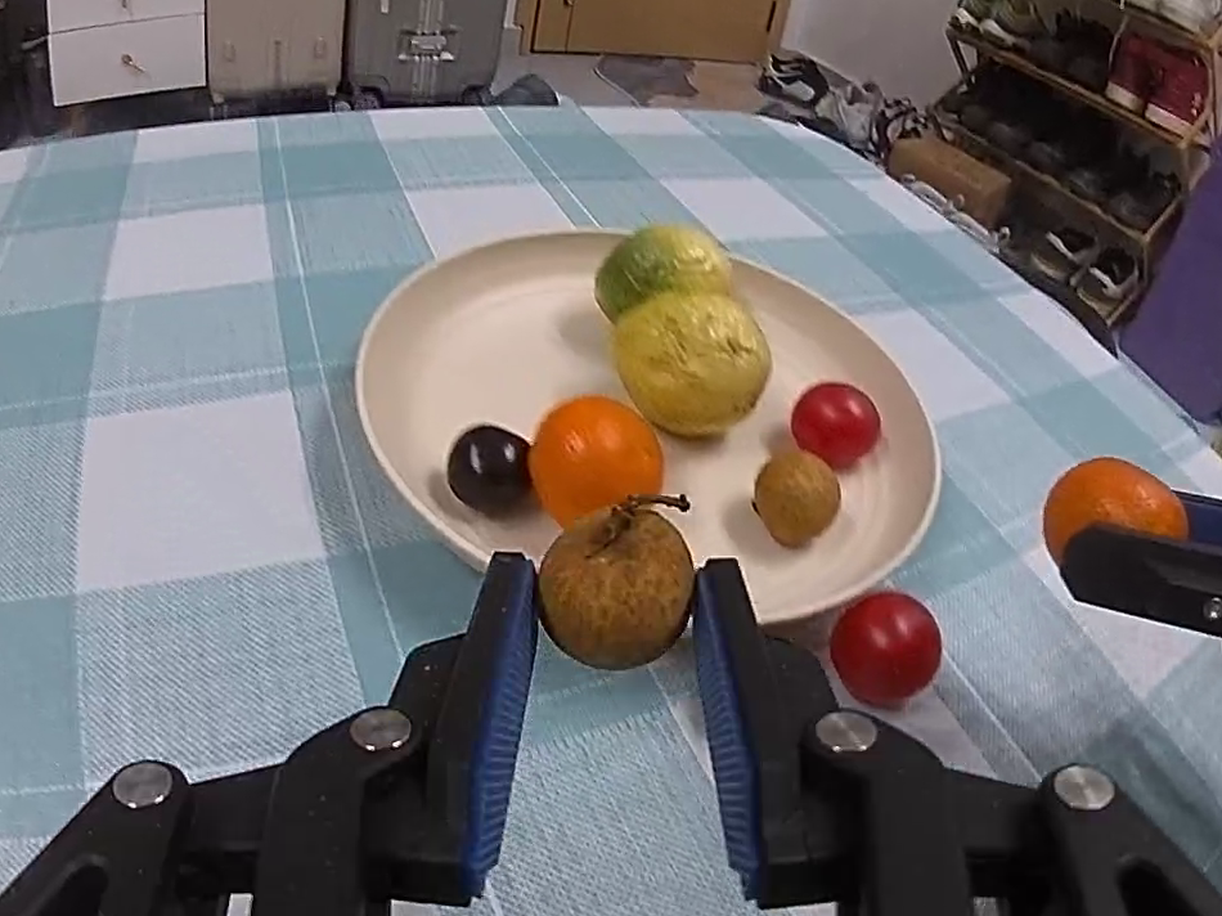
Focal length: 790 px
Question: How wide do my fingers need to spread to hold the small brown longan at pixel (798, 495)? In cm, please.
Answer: 2.8

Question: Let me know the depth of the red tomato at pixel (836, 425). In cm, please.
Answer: 26.3

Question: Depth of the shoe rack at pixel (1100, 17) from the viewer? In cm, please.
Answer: 138.4

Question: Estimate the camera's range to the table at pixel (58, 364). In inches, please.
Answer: 9.8

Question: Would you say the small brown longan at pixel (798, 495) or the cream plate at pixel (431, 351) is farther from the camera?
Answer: cream plate

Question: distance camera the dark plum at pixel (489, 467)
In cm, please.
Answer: 22.1

